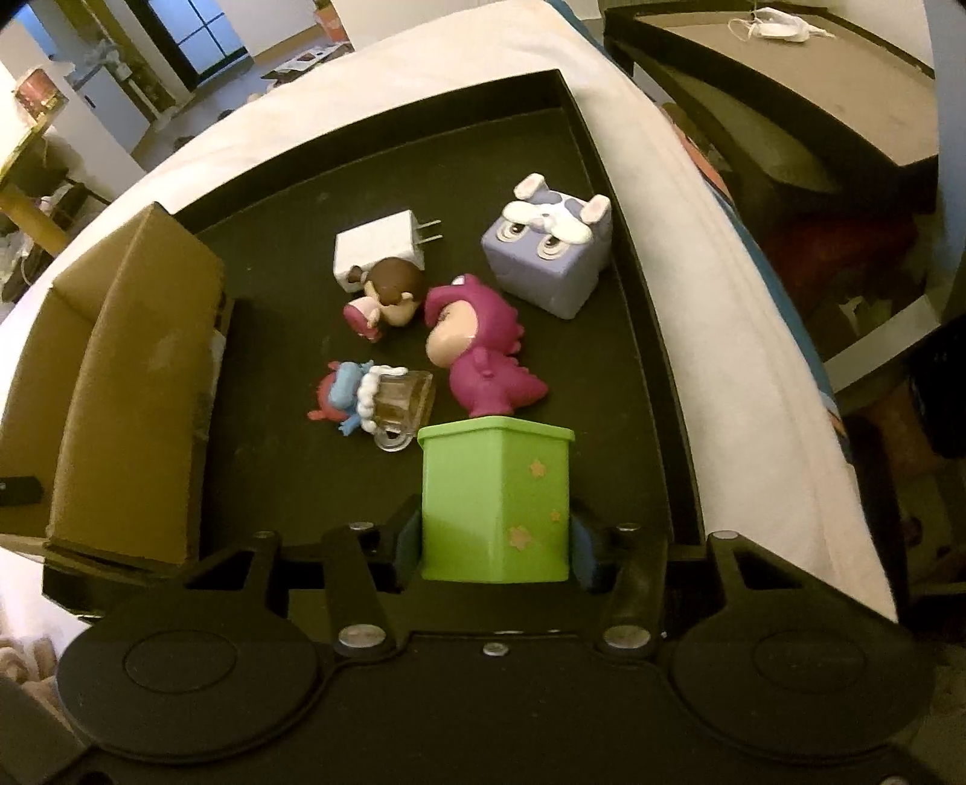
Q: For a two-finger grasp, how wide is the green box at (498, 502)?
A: 1.6 inches
